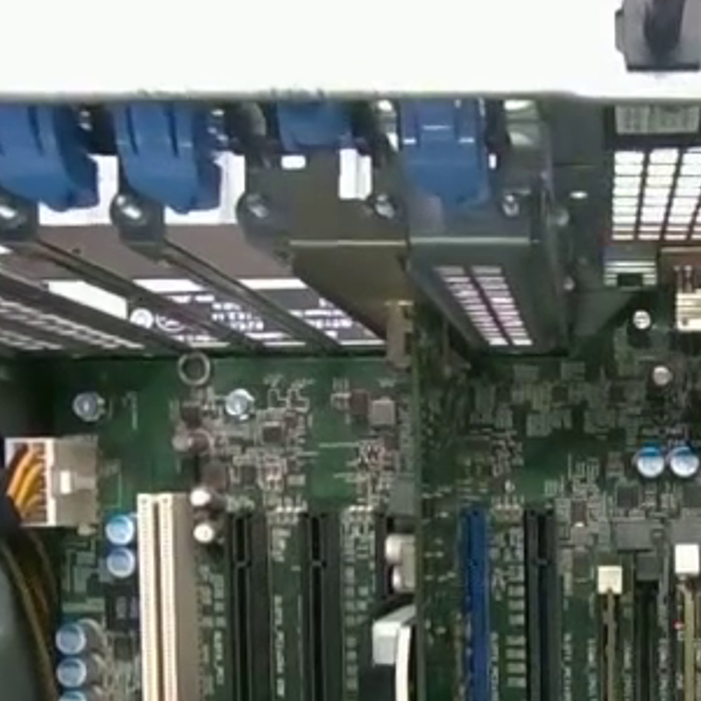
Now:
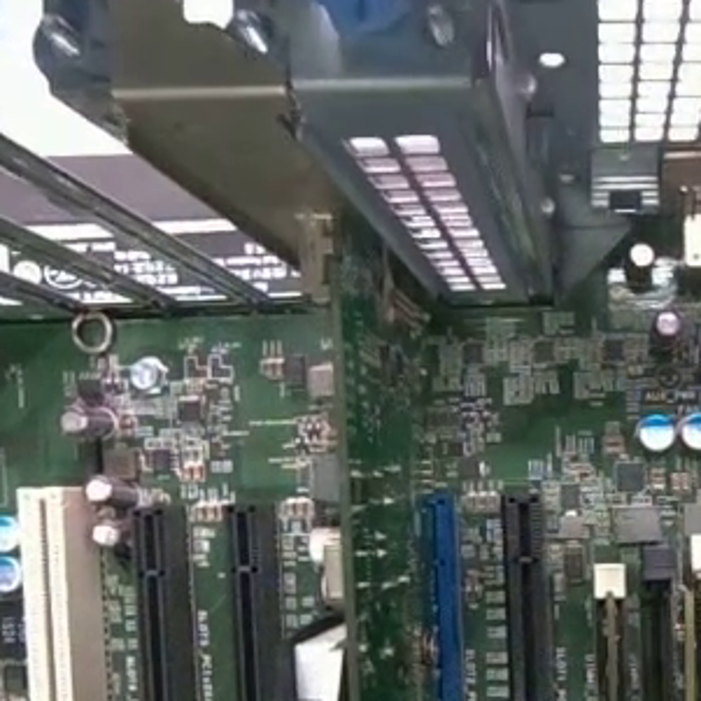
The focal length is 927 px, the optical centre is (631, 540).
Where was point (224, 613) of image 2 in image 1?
[296, 599]
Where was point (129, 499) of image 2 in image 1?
[220, 505]
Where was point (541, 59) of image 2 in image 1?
[571, 195]
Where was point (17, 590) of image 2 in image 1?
[132, 575]
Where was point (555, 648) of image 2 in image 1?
[563, 633]
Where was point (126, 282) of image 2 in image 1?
[223, 329]
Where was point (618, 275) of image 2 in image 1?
[621, 333]
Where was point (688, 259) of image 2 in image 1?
[678, 324]
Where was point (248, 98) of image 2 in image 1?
[378, 247]
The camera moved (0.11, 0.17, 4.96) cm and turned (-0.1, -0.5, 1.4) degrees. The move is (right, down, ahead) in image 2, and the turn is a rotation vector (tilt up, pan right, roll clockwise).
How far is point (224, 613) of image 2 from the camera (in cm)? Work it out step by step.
Match in image 1: (296, 599)
Lens distortion: small
Corrected for the turn = (296, 599) rotated by (0.1, 0.5, -1.4) degrees = (307, 605)
Shift in x = 307 - 224 = 83 px
Pixels from centre = 307 - 631 = -324 px
Depth = (focal length * move right - pixels from centre * move ahead) / shift = (927 * 0.11 - (-324) * 4.96) / 83 = (101.97 - (-1607.04)) / 83 = 1709.01 / 83 = 20.6 cm
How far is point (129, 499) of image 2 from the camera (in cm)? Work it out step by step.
Match in image 1: (220, 505)
Lens distortion: small
Corrected for the turn = (220, 505) rotated by (0.1, 0.5, -1.4) degrees = (229, 513)
Shift in x = 229 - 129 = 100 px
Pixels from centre = 229 - 631 = -402 px
Depth = (focal length * move right - pixels from centre * move ahead) / shift = (927 * 0.11 - (-402) * 4.96) / 100 = (101.97 - (-1993.92)) / 100 = 2095.89 / 100 = 21.0 cm
